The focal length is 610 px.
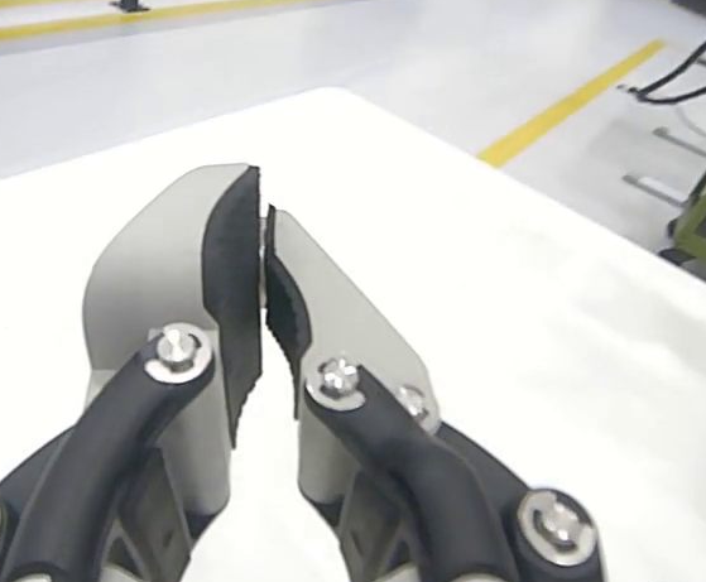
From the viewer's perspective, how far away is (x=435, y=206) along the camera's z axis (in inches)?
25.13

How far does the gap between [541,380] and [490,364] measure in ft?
0.13

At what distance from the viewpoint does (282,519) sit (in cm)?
34.2

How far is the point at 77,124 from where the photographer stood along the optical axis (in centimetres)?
164.5

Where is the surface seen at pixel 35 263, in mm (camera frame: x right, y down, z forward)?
(-235, -19, 425)

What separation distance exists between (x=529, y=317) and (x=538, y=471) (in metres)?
0.16

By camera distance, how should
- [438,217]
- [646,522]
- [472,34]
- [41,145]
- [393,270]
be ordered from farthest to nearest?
[472,34] > [41,145] > [438,217] > [393,270] > [646,522]

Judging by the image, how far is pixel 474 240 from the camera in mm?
609

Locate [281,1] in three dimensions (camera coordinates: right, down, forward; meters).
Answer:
(-0.360, -1.478, 2.933)

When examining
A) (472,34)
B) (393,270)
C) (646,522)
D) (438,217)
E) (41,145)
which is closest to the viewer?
(646,522)

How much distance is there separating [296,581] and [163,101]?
1.84 meters

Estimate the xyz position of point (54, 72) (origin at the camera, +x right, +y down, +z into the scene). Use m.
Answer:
(-0.966, -0.706, 1.802)

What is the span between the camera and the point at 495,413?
0.45 metres

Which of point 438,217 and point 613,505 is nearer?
point 613,505

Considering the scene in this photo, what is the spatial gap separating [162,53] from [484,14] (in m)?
2.38

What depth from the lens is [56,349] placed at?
37.7cm

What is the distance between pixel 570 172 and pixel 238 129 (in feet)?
6.53

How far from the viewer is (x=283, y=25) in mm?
2667

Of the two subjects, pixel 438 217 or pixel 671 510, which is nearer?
pixel 671 510

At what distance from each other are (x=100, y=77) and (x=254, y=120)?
1.48 m

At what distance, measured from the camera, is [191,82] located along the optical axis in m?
2.02

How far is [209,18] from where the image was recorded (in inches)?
97.94
